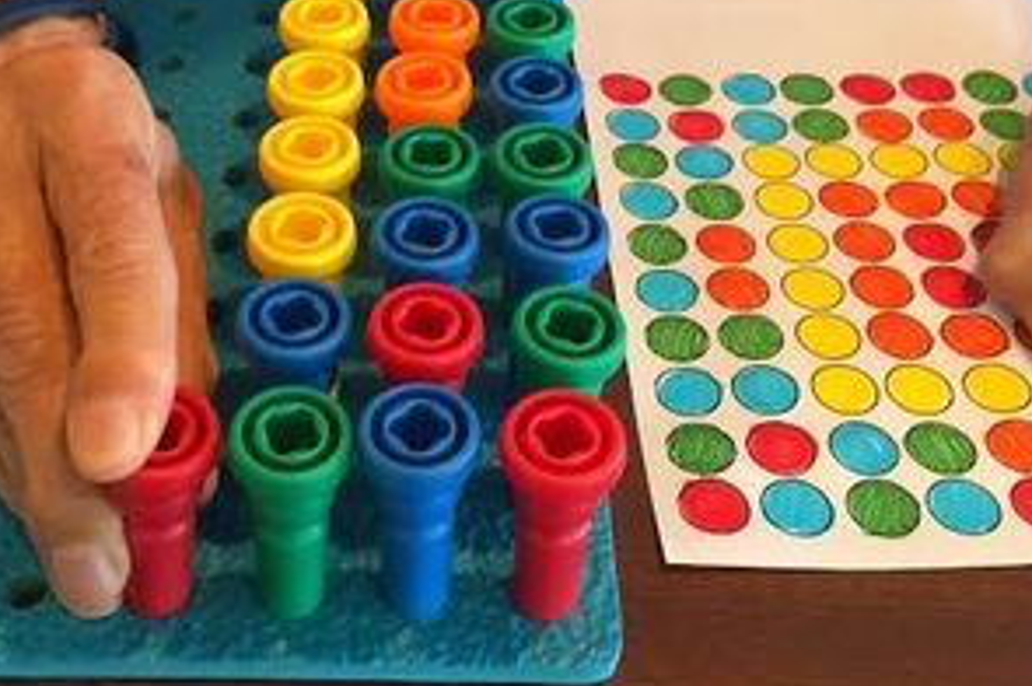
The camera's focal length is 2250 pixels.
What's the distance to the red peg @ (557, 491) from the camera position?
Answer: 0.459 metres
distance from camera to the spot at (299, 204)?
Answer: 0.536 metres
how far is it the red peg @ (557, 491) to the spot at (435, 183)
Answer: 0.110 metres
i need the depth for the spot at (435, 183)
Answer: 0.544 metres
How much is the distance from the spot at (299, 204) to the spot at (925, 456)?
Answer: 0.160 metres
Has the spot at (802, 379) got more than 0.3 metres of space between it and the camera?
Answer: Yes
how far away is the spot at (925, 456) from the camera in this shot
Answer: 0.530 metres
